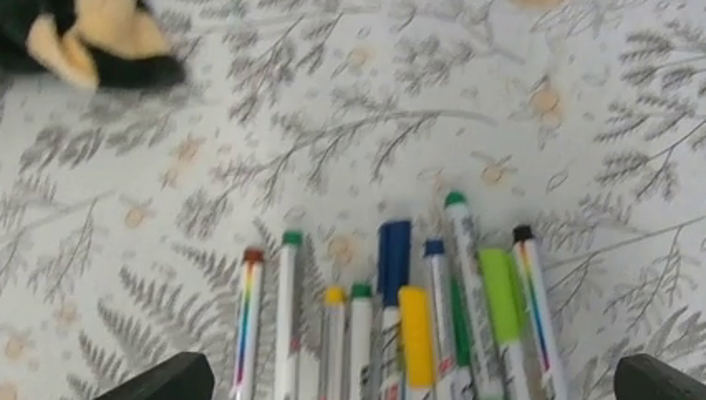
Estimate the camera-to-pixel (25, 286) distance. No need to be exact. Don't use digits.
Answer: Thirty-seven centimetres.
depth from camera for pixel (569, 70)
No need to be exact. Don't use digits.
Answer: Thirty-three centimetres.
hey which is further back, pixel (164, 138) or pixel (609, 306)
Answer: Pixel (164, 138).
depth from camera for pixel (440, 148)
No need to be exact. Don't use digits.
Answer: Thirty-four centimetres.
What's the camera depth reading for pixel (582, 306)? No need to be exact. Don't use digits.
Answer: Thirty centimetres.
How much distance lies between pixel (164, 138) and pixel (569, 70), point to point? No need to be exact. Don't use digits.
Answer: Twenty centimetres.
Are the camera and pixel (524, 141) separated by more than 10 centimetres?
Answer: Yes.
